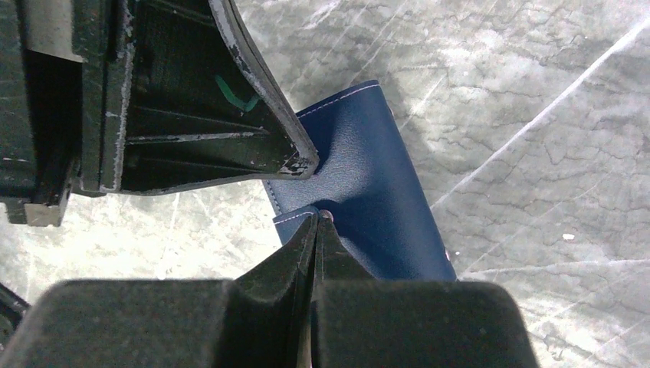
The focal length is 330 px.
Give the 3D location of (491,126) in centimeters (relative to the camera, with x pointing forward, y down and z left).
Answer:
(15.2, -2.6, -7.4)

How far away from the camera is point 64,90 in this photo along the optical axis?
0.082 meters

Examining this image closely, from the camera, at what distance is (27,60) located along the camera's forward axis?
0.065 meters

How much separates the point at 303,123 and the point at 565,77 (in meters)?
0.115

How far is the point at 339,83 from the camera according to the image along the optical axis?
0.567ft

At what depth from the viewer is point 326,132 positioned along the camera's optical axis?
155 mm

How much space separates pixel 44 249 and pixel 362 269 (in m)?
0.329

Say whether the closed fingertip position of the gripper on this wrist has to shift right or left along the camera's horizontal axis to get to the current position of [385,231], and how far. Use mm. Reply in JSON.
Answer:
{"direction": "right", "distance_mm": 31}

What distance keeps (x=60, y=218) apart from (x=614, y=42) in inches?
7.91

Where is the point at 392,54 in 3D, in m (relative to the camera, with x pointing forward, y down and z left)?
(0.161, -0.062, -0.030)

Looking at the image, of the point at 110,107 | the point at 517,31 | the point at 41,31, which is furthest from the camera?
the point at 517,31

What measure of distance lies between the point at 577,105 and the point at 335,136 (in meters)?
0.104

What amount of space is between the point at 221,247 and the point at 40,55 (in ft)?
0.541

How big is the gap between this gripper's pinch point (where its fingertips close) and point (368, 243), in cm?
2.5

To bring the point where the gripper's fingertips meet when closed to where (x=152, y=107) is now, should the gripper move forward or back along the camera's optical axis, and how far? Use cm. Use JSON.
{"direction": "back", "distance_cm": 4.5}

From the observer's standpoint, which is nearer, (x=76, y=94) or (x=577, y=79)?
(x=76, y=94)

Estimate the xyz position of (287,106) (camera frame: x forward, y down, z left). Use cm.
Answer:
(12.8, -2.9, 1.7)

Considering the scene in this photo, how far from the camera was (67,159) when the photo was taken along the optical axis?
8.9cm

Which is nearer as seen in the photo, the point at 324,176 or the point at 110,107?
the point at 110,107

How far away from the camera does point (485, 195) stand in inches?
6.22

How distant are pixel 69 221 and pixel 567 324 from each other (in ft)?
1.136

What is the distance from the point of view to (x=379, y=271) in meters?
0.153

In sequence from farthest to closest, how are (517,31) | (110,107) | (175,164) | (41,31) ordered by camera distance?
(517,31) > (175,164) > (110,107) > (41,31)

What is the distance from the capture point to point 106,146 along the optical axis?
91mm

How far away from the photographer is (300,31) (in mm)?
175

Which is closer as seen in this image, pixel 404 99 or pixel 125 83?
pixel 125 83

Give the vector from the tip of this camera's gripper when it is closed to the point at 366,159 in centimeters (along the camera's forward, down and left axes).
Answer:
(0.1, -2.9, -2.2)
